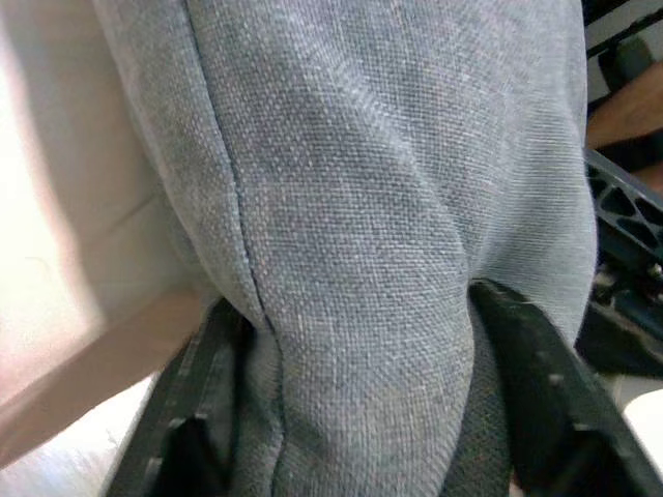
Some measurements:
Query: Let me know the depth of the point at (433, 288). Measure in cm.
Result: 7.1 centimetres
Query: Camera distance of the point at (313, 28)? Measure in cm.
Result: 6.5 centimetres
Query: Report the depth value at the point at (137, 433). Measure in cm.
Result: 6.2 centimetres
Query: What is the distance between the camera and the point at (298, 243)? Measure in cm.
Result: 6.5 centimetres
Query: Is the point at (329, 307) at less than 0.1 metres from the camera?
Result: Yes
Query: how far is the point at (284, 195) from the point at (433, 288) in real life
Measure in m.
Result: 0.029 metres
